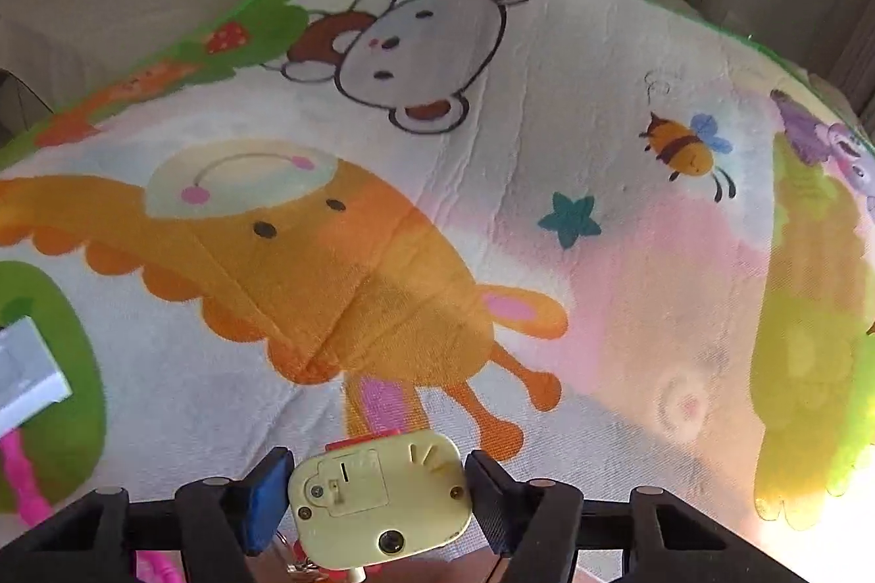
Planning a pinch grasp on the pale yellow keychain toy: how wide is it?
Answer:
That'd be about 45 mm.
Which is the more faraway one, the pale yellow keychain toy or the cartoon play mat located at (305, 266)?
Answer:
The cartoon play mat lies farther out.
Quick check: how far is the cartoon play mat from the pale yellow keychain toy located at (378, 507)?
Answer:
About 188 mm, straight-line.
